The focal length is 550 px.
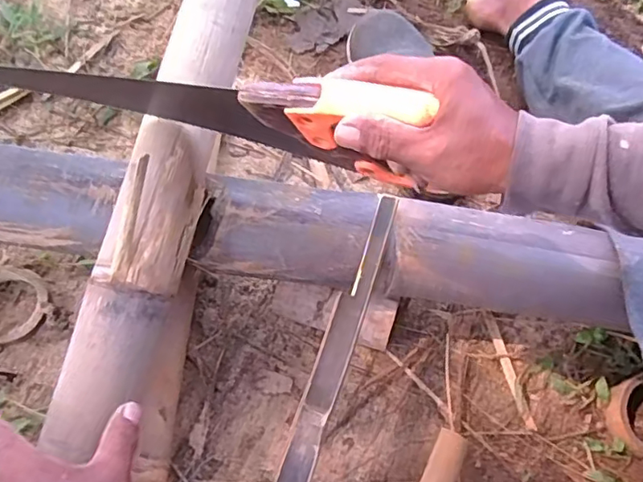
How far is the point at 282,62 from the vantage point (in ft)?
2.543

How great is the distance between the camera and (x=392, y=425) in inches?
22.66

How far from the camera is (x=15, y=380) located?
60.1 centimetres

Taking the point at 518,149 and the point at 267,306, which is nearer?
the point at 518,149

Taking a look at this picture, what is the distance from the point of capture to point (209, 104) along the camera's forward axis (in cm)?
43.2

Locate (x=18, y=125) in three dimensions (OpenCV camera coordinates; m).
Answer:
(-0.394, -0.150, 0.734)

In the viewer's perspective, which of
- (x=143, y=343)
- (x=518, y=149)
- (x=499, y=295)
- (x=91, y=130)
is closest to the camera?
(x=518, y=149)

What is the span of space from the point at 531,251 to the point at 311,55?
43.2 centimetres

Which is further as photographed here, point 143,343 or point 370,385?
point 370,385

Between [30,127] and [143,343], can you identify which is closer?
[143,343]

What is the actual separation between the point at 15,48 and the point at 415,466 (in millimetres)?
751

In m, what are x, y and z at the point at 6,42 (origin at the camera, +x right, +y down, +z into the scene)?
(-0.439, -0.277, 0.785)

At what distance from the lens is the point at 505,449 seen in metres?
0.564

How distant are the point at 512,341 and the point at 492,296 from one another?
0.115 meters

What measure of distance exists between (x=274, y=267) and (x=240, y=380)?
0.481ft

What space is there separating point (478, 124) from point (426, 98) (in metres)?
0.036

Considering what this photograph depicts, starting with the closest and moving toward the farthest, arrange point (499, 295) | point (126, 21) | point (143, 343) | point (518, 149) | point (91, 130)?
point (518, 149), point (143, 343), point (499, 295), point (91, 130), point (126, 21)

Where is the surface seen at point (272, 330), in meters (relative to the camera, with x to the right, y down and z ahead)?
(-0.053, 0.099, 0.613)

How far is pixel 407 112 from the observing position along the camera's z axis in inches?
13.66

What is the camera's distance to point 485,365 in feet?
1.982

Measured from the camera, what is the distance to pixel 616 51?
2.055 ft

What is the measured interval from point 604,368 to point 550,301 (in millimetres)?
132

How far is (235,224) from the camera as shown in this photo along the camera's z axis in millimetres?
507
